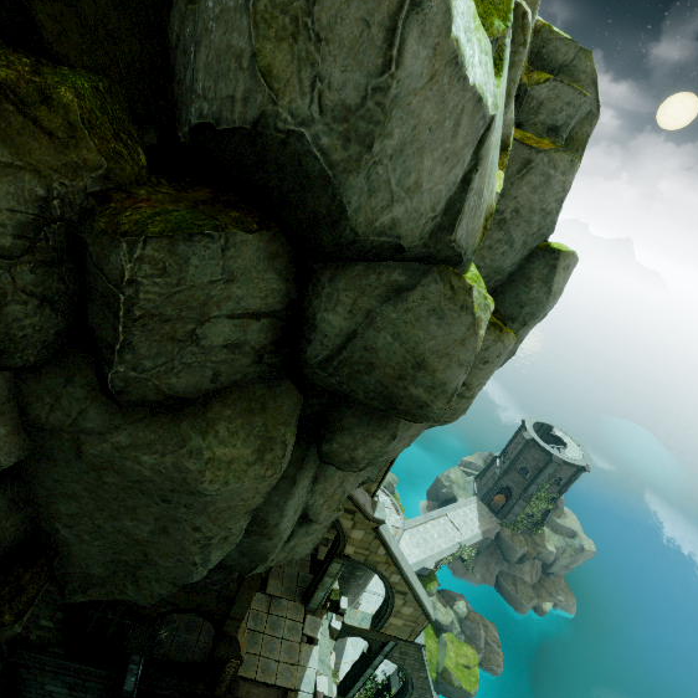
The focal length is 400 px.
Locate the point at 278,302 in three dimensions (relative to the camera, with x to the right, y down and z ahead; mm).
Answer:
(-717, -476, 4006)

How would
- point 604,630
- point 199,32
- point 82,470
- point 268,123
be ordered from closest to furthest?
point 268,123, point 199,32, point 82,470, point 604,630

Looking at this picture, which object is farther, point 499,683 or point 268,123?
point 499,683

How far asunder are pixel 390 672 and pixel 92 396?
103 feet

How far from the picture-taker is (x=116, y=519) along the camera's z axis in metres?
5.27

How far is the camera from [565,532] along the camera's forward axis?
4595cm

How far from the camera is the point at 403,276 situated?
3.98 m

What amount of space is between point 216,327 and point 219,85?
6.54ft

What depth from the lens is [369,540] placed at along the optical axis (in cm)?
1769

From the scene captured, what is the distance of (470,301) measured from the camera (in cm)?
412

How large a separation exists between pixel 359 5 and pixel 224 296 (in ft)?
7.57

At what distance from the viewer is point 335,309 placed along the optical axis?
13.3 ft

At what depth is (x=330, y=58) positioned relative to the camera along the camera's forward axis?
2.46 meters

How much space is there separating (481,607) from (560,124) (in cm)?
4574

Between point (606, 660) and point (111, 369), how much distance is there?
64.6m

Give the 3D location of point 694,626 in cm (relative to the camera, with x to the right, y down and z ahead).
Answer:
(4847, 3892, 5810)

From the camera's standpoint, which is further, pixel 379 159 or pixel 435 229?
pixel 435 229

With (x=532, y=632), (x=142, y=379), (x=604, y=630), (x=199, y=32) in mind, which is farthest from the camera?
(x=604, y=630)

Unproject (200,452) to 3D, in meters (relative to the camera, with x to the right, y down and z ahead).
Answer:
(-1.66, 1.15, 4.40)

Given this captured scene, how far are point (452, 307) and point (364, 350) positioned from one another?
103cm

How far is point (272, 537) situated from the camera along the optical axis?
792cm

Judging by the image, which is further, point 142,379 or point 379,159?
point 142,379

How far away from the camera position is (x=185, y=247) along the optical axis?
2.97 meters
